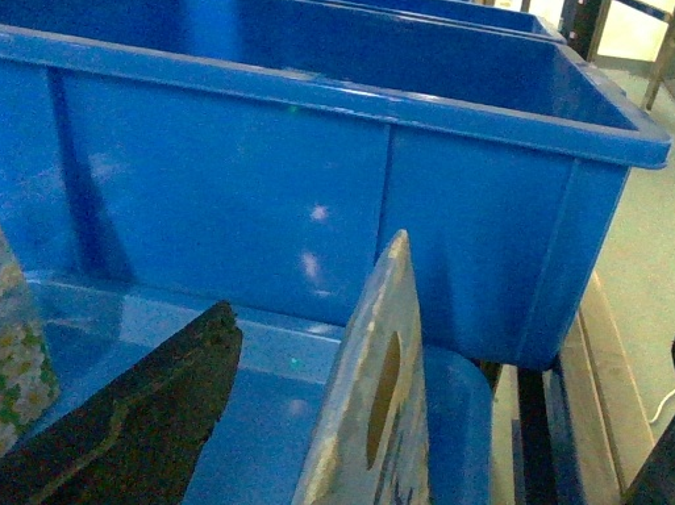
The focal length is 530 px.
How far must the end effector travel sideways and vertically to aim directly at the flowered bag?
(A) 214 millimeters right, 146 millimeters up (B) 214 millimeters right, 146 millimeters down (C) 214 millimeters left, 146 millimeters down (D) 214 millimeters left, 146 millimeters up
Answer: C
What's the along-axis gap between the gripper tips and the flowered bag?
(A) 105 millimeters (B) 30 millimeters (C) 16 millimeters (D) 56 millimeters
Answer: A
